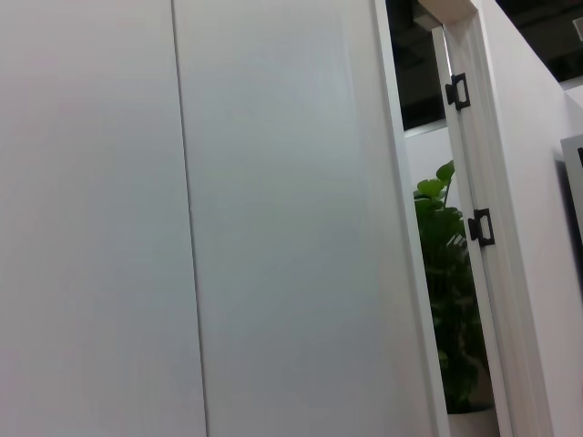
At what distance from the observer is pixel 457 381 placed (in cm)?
264.7

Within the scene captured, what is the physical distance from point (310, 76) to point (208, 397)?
49.5 centimetres

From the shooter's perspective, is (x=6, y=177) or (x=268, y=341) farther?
(x=268, y=341)

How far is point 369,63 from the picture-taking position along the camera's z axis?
1044 millimetres

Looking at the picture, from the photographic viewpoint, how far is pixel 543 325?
183.1 centimetres

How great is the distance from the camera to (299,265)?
0.739m

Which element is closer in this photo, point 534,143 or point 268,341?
point 268,341

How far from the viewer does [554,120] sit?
266.1 centimetres

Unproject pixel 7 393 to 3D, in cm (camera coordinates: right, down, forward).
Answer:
(-20.3, 12.2, 39.0)

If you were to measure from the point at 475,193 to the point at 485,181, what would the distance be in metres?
0.049

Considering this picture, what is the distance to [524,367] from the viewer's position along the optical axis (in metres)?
1.774

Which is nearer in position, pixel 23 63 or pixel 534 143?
pixel 23 63

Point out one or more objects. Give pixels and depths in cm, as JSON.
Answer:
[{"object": "white wall panel", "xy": [183, 219], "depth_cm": 56.5}, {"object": "green plant", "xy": [446, 274], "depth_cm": 282.2}]

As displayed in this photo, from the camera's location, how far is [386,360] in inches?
36.63

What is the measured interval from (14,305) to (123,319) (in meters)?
0.100

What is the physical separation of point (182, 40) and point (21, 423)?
1.333 ft

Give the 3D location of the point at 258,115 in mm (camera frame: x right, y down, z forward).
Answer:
(-51, -134, 706)

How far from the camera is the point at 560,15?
492.7 centimetres
